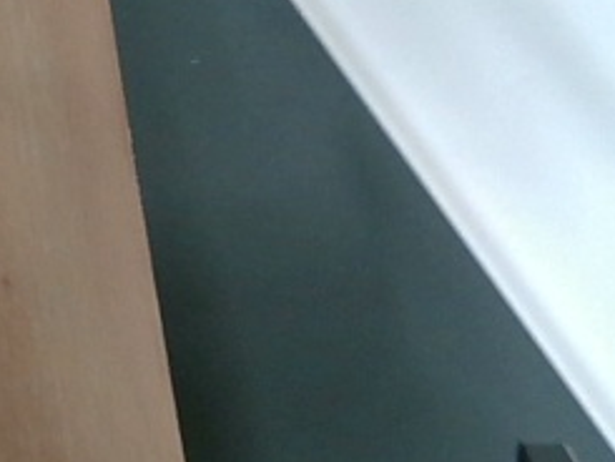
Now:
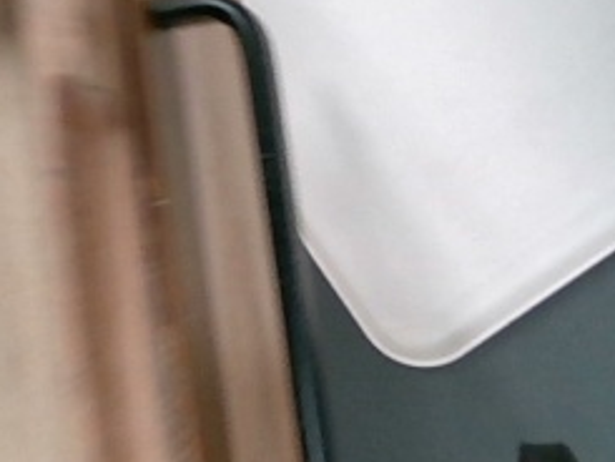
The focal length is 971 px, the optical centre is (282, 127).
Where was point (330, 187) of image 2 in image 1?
[548, 220]
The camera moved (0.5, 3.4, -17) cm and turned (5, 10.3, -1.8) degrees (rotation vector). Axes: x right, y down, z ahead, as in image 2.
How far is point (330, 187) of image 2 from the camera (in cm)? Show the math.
In image 1: (548, 220)
Lens distortion: small
With the camera's turn undone = (548, 220) rotated by (-5, -10.3, 1.8) degrees = (365, 308)
Disparity in y = 308 - 187 = 121 px
Pixels from centre = 308 - 127 = 181 px
Depth = (focal length × move down - pixels from centre × move ahead) / disparity = (971 × 3.4 - 181 × (-17)) / 121 = (3301.4 - (-3077)) / 121 = 6378.4 / 121 = 52.7 cm
